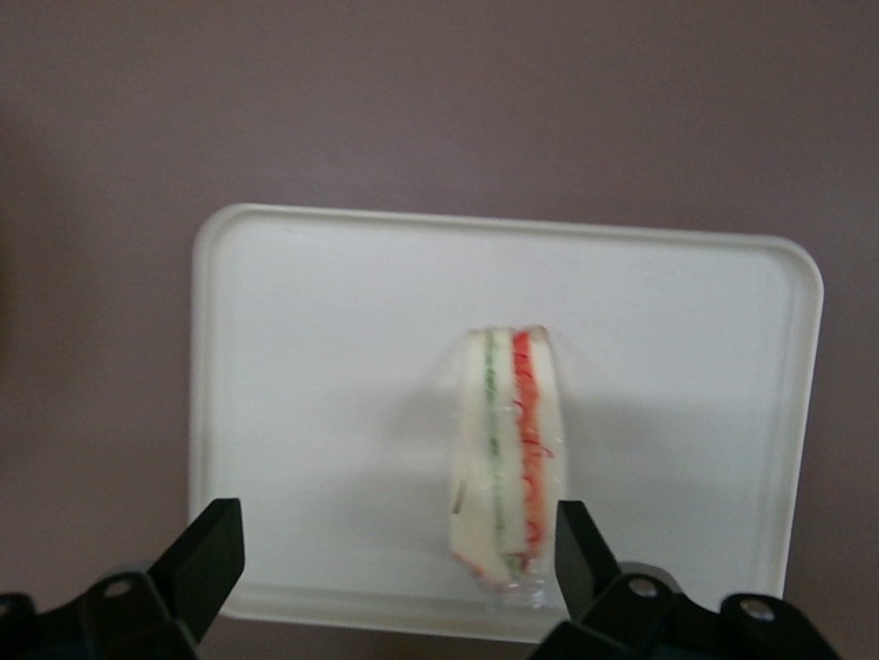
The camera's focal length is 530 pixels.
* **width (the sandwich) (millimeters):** 62
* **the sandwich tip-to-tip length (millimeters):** 144
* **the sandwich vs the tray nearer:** sandwich
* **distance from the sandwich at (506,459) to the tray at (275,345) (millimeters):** 162
